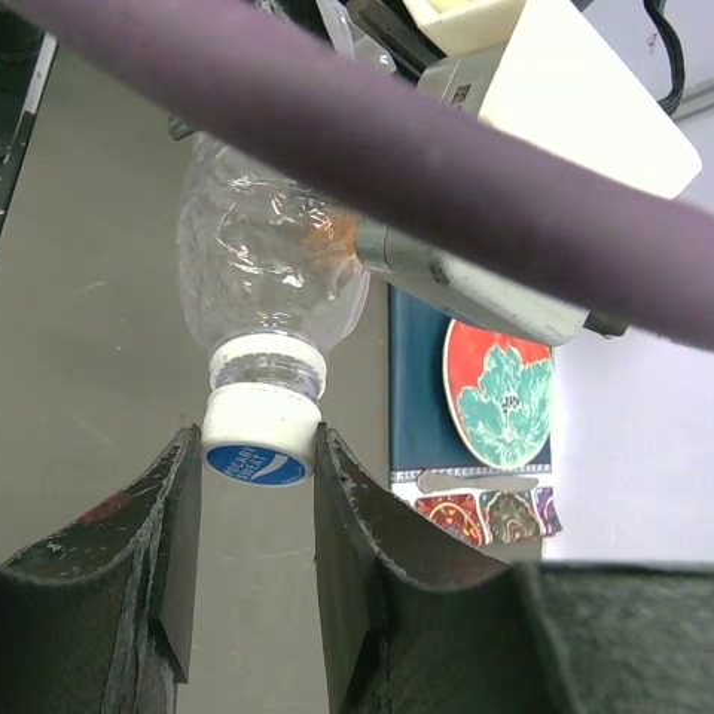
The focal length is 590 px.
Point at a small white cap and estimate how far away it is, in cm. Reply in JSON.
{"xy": [261, 427], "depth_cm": 13.3}
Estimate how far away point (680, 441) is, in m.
0.69
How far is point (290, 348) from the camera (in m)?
0.14
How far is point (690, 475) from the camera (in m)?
0.67
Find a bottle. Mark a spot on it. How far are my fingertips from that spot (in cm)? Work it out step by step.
Where the fingertips would meet: pixel (260, 441), depth ≈ 14.9 cm
Bottle: pixel (272, 278), depth ≈ 15.2 cm
Forward = object depth − fingertip depth = 15.2 − 14.9 = 0.3 cm
Right of the fingertips ≈ 0.3 cm
Down from the fingertips ≈ -4.2 cm
Total distance = √(forward² + right² + down²) = √(0.3² + 0.3² + (-4.2)²) = 4.2 cm
